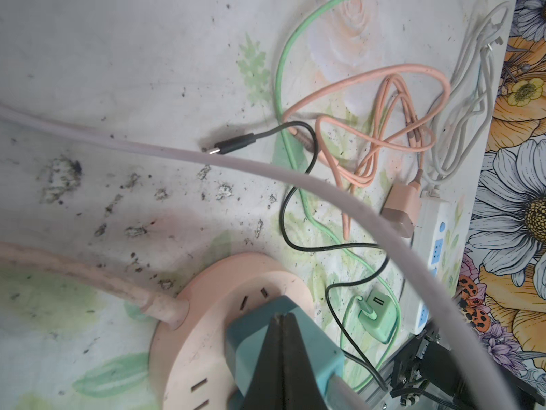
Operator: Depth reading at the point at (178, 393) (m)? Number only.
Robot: 0.113
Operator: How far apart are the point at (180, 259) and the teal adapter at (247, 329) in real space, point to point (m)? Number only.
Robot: 0.051
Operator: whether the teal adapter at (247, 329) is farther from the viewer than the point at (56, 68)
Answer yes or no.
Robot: Yes.
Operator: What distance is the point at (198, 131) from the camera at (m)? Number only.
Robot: 0.123
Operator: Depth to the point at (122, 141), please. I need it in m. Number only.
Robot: 0.105
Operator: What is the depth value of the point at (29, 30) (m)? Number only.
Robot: 0.083
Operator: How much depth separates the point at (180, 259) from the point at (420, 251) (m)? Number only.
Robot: 0.191
